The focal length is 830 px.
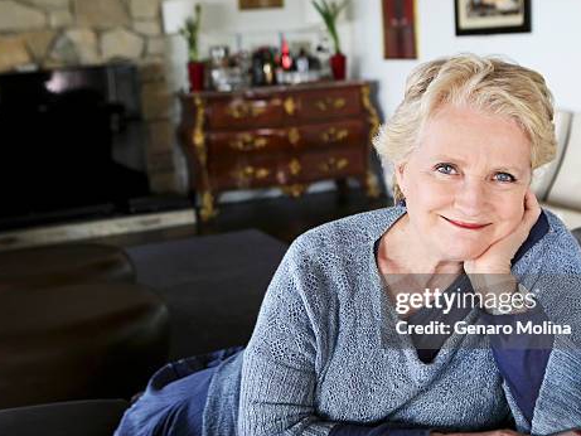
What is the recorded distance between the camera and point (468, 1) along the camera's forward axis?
15.9 ft

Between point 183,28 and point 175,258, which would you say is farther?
point 183,28

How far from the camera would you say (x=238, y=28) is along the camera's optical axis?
6.07 metres

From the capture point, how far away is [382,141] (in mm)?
1279

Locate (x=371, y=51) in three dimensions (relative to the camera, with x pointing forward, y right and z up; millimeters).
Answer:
(6075, 592, 1225)

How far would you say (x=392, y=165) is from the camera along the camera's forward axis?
131 centimetres

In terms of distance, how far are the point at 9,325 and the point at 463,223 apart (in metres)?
1.64

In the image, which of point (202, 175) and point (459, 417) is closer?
point (459, 417)

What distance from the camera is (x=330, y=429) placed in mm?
1232

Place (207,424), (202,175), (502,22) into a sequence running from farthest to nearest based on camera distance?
(202,175), (502,22), (207,424)

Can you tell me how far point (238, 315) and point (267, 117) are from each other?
2262mm

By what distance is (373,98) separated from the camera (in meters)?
6.07

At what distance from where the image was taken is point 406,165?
4.16 ft

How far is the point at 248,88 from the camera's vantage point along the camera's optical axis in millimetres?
5624

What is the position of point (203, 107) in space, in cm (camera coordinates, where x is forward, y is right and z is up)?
(548, -57, 73)

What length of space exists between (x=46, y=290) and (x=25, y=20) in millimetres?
3190

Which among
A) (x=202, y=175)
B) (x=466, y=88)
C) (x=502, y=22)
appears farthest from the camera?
(x=202, y=175)

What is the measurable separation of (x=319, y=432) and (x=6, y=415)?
0.74 meters

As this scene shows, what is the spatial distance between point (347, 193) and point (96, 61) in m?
2.00

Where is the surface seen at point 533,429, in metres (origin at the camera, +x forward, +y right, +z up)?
(1.18, 0.35, -0.30)

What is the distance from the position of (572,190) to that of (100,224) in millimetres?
3056

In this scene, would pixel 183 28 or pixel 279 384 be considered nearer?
pixel 279 384

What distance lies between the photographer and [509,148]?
45.9 inches
